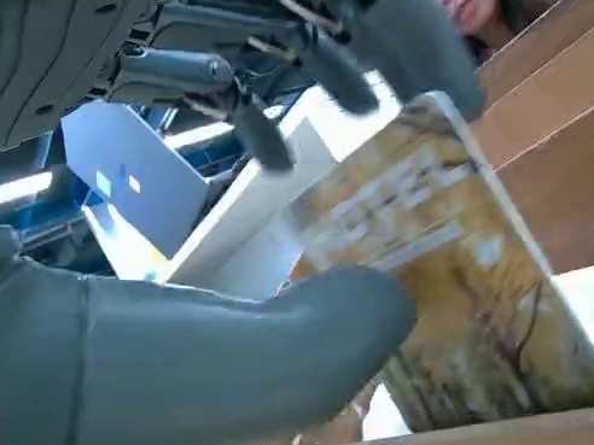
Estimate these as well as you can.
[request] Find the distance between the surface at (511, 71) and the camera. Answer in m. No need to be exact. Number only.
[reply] 0.20
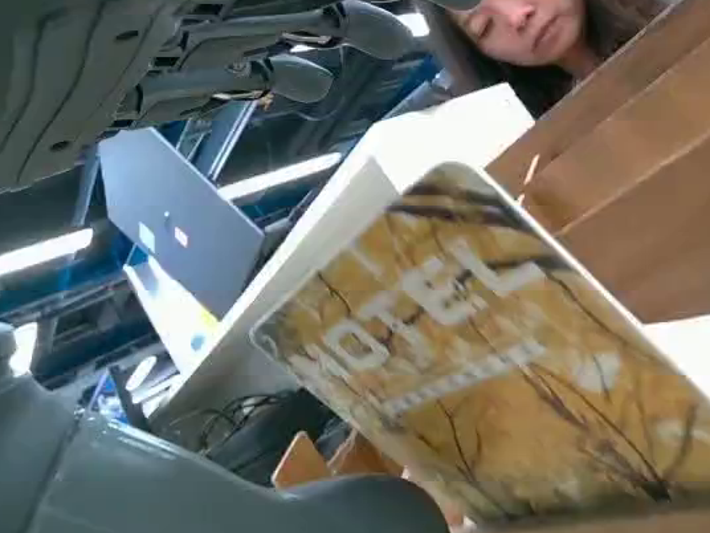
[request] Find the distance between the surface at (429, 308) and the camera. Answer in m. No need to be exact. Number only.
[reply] 0.07
